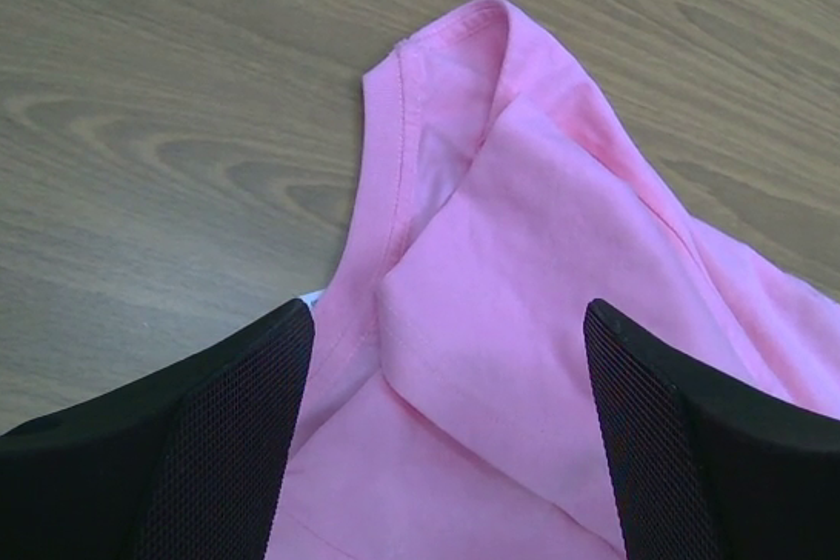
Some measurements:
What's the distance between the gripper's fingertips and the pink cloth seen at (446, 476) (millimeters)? 112 millimeters
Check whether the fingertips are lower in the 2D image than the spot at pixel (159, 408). no
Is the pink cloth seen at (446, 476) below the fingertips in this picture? yes
